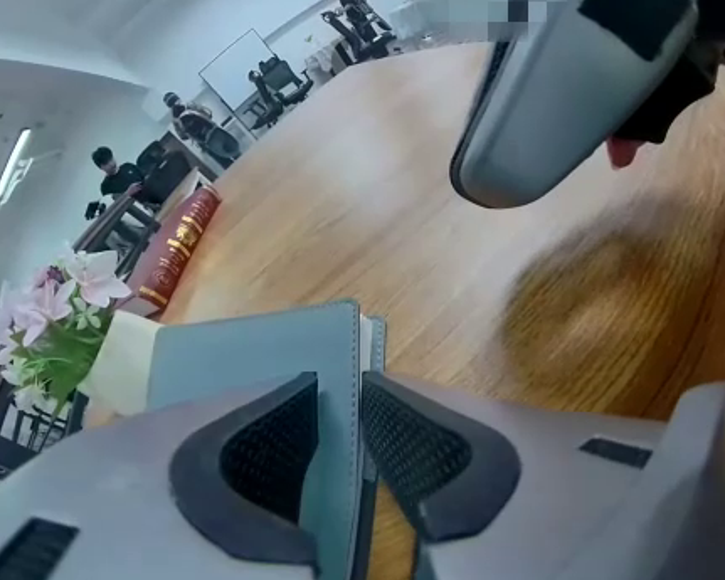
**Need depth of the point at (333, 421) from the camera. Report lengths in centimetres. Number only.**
11.7

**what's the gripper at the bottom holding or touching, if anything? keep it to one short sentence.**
its fingers are around the edge of a blue-grey notebook, though it's hard to tell if they're gripping it yet.

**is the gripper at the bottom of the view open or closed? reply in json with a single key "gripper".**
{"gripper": "open"}

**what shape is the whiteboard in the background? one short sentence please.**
the whiteboard is rectangular.

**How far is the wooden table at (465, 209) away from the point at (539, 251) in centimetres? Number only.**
5.2

